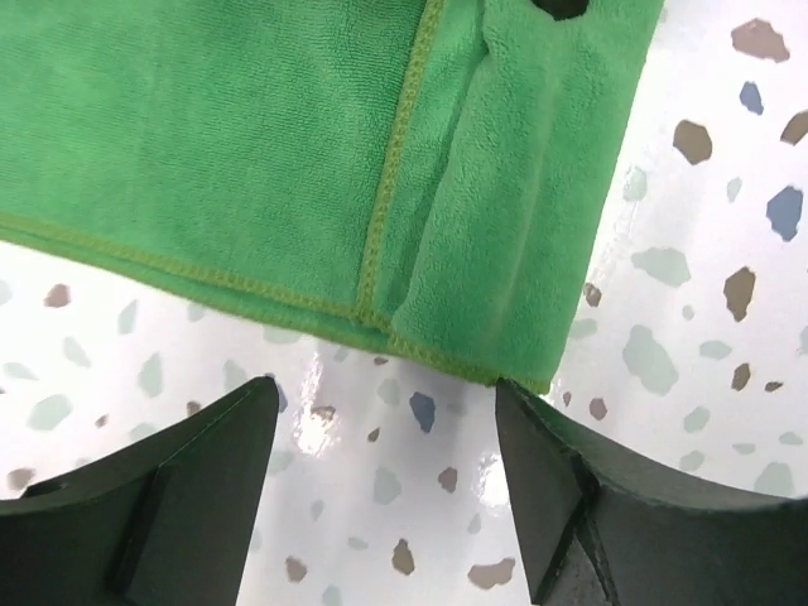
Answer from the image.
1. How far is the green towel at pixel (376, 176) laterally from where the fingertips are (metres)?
left: 0.004
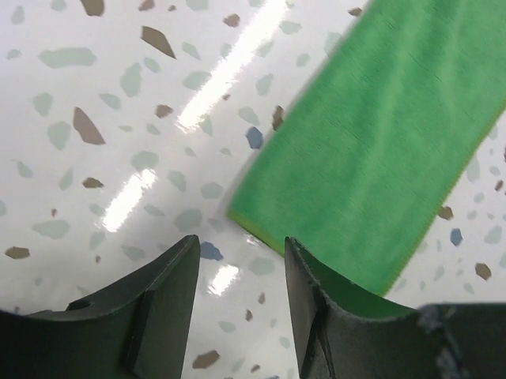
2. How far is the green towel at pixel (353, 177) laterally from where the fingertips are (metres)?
right: 0.083
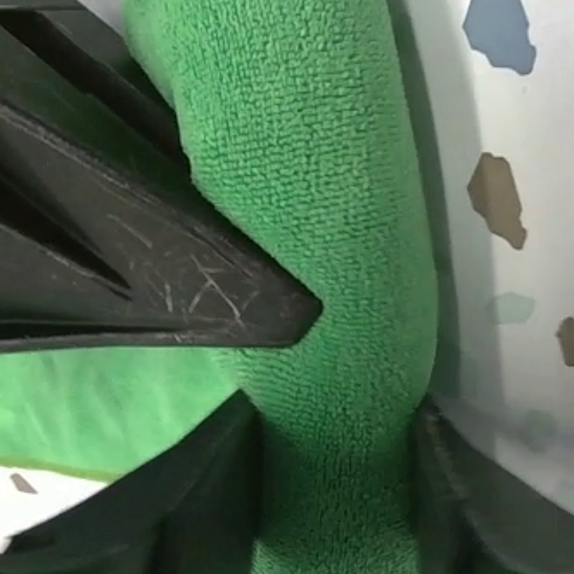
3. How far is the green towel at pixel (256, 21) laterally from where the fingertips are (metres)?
left: 0.011
